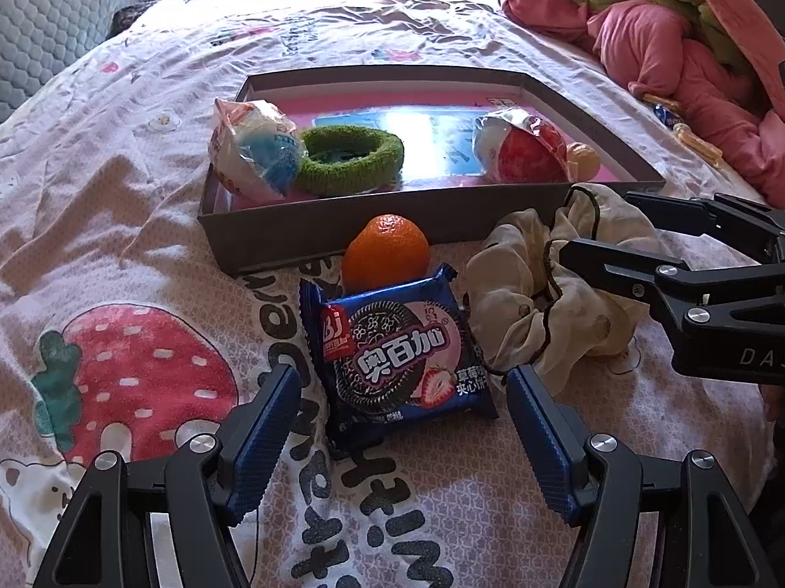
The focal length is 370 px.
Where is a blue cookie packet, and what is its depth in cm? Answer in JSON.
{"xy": [394, 358], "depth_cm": 12.7}
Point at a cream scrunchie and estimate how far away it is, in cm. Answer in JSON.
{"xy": [591, 321], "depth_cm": 13.6}
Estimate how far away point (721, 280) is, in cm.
8.5
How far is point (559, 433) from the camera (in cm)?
7.7
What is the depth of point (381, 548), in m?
0.098
